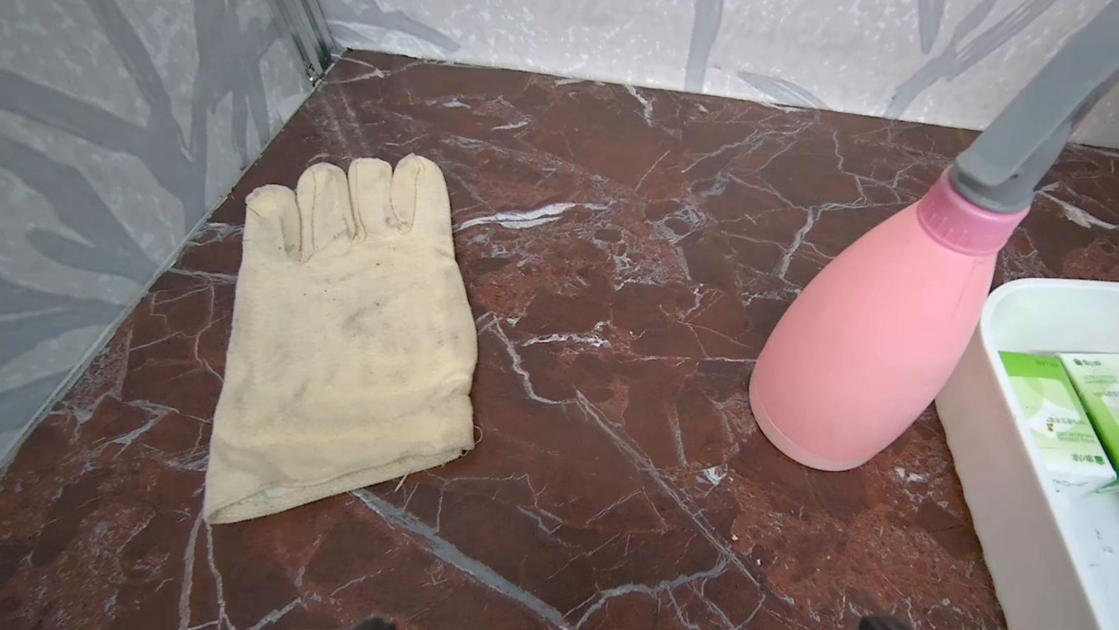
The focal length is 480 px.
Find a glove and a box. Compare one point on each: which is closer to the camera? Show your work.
Glove: pixel (352, 348), depth ≈ 28.5 cm
Box: pixel (1065, 440), depth ≈ 25.1 cm
Depths: 25.1 < 28.5
Answer: box
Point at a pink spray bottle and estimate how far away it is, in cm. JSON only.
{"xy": [862, 351], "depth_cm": 20.4}
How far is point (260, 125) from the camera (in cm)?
45.6
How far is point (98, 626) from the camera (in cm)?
21.4
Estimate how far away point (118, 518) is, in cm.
23.8
